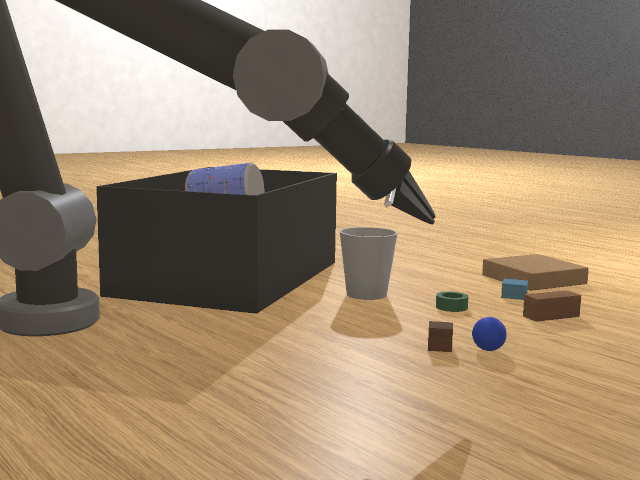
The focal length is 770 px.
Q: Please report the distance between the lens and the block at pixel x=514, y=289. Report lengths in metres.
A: 1.21 metres
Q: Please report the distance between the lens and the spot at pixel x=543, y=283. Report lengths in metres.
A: 1.28 metres
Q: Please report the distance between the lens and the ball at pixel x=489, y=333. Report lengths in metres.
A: 0.94 metres
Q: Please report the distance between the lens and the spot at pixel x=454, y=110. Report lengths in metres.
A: 5.26 metres
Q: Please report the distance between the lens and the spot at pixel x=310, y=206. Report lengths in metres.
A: 1.30 metres
